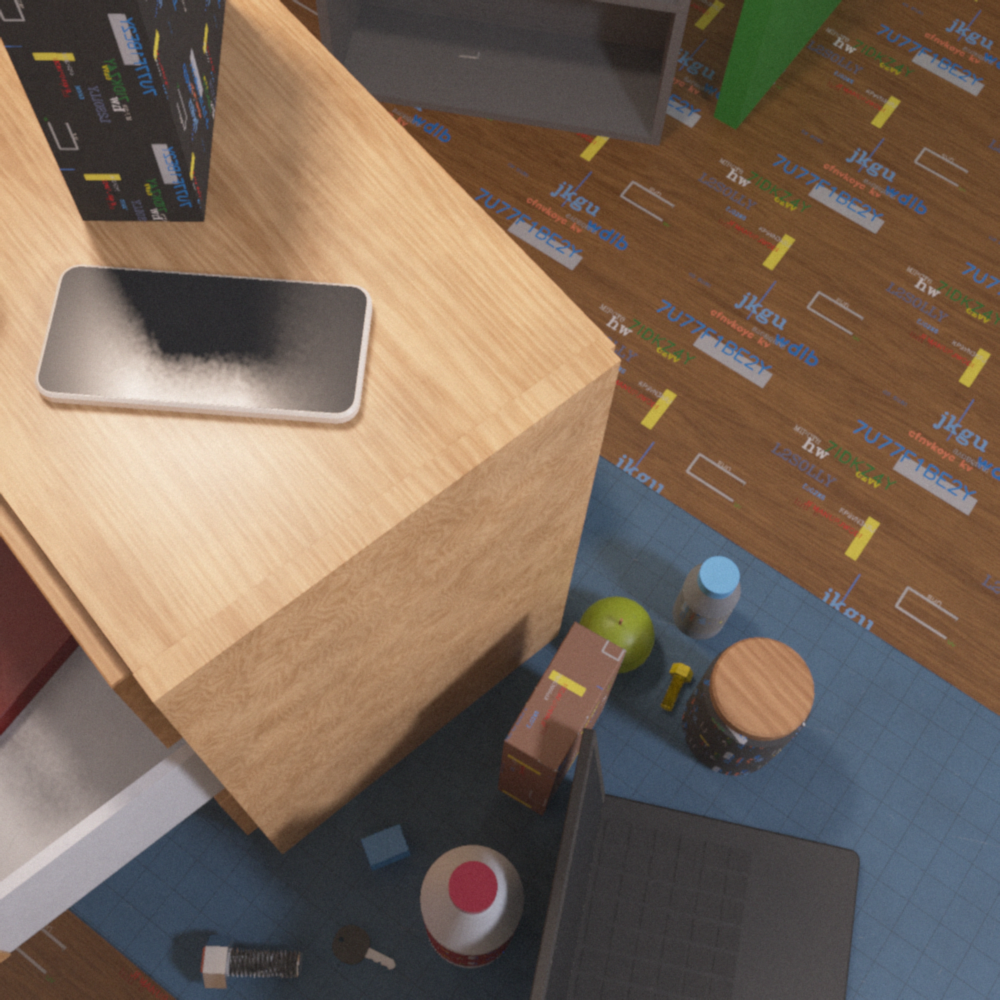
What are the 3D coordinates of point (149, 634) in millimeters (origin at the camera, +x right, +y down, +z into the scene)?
(-157, 60, 579)

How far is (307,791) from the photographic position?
88.1 cm

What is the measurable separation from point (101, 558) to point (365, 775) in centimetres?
42.1

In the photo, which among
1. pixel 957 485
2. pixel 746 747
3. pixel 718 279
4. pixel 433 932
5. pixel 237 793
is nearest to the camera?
pixel 237 793

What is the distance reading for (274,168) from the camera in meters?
0.683

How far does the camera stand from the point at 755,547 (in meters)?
1.995

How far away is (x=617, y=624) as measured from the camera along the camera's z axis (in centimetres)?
100.0

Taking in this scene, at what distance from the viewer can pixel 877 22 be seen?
2.428m

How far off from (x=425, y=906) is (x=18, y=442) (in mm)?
400

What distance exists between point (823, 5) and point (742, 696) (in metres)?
1.809

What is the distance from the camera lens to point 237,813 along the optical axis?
0.900 m

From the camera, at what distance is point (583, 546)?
1086 mm

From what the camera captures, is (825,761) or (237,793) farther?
(825,761)

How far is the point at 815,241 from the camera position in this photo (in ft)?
7.302

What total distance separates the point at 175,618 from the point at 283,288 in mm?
174

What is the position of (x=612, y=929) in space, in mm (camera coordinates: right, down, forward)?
(83, 316, 952)

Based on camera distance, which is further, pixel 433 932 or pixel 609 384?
pixel 433 932

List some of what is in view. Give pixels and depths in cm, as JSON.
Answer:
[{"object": "phone", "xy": [206, 344], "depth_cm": 63.0}, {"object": "block", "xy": [385, 847], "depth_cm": 95.8}]
